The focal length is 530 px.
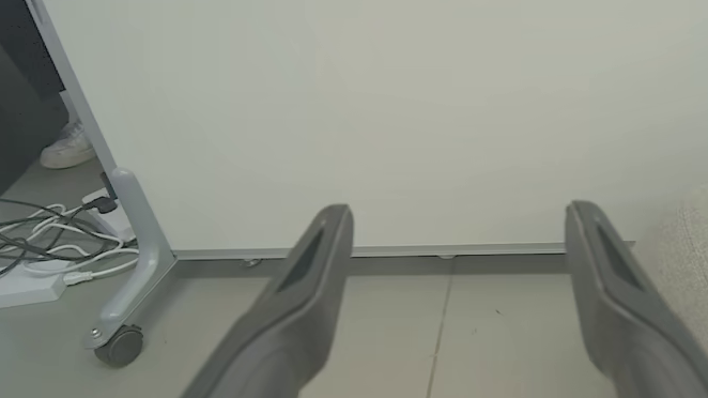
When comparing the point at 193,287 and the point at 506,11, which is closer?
the point at 506,11

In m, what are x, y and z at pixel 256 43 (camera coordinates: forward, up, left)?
(0.706, 0.203, 0.127)

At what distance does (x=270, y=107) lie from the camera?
0.760 meters

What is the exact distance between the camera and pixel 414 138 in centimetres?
73.4

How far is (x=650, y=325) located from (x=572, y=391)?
0.655 metres

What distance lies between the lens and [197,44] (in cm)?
72.7

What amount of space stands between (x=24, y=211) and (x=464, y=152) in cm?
111.7

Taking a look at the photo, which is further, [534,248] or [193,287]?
[193,287]

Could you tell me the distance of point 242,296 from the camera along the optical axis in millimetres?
946

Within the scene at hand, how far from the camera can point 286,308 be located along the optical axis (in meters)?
0.085

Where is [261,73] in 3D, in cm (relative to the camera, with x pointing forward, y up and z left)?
(73.0, 16.9, 12.3)

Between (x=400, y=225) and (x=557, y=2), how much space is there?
407 millimetres

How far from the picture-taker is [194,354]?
860 mm

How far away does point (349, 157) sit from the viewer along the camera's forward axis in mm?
779

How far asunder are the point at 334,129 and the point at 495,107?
0.229 m

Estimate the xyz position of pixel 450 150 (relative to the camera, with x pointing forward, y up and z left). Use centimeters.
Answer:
(73.3, 6.6, -13.5)

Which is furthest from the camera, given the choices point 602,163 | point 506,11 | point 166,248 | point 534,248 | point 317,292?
point 166,248

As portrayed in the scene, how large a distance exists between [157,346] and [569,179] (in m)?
0.663

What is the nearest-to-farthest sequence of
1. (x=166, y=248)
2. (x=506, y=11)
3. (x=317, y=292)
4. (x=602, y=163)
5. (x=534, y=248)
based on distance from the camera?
(x=317, y=292) → (x=506, y=11) → (x=602, y=163) → (x=534, y=248) → (x=166, y=248)

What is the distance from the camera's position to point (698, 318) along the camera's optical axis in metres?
0.322

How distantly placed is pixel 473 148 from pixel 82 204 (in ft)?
3.009

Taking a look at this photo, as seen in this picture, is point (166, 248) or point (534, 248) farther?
point (166, 248)

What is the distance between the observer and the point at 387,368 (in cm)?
75.1
